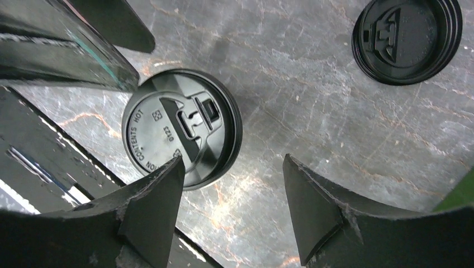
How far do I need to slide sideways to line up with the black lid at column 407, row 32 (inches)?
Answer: right 6.5
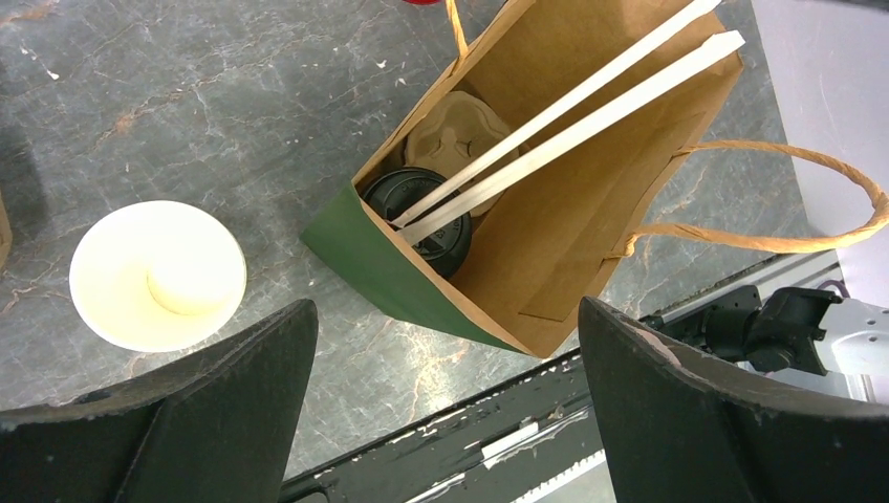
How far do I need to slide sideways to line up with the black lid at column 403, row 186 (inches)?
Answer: left 1.2
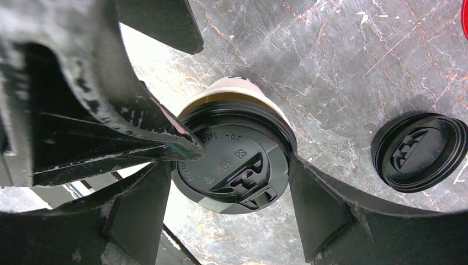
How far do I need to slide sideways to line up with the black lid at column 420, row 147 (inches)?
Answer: right 8.1
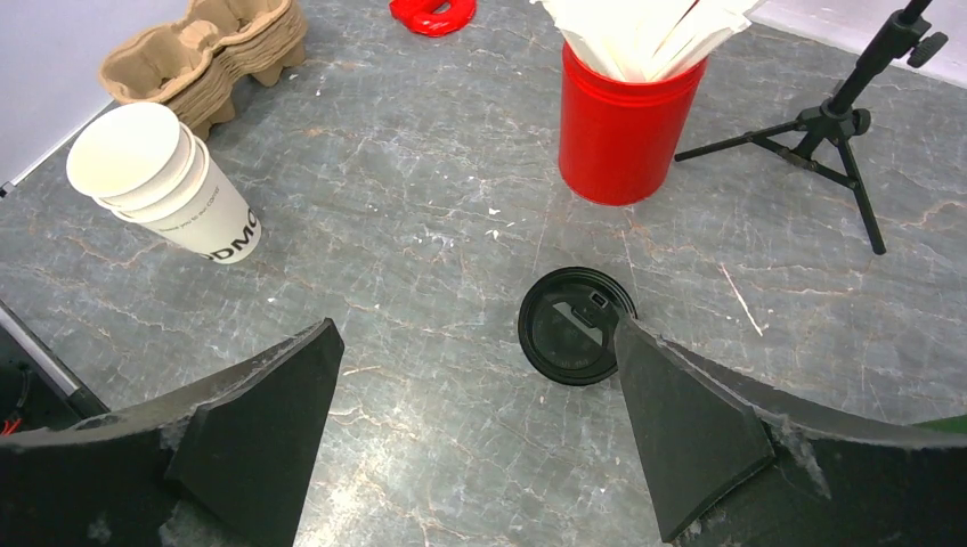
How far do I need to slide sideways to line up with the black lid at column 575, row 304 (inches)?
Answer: right 3.0
